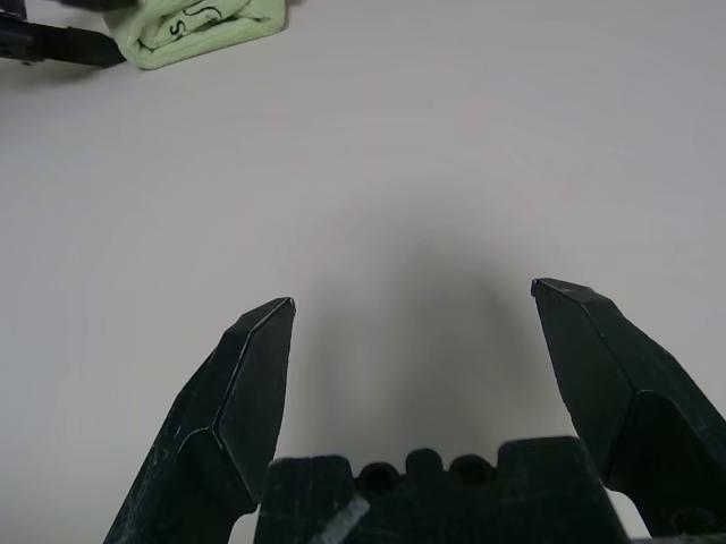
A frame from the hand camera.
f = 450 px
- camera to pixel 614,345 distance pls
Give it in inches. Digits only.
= 3.4
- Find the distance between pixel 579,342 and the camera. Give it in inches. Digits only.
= 3.9
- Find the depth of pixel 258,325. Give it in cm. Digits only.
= 10.4
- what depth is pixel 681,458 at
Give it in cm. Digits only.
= 7.1
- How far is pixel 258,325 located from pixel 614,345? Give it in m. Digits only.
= 0.076
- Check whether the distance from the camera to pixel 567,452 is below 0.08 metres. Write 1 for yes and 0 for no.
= 1
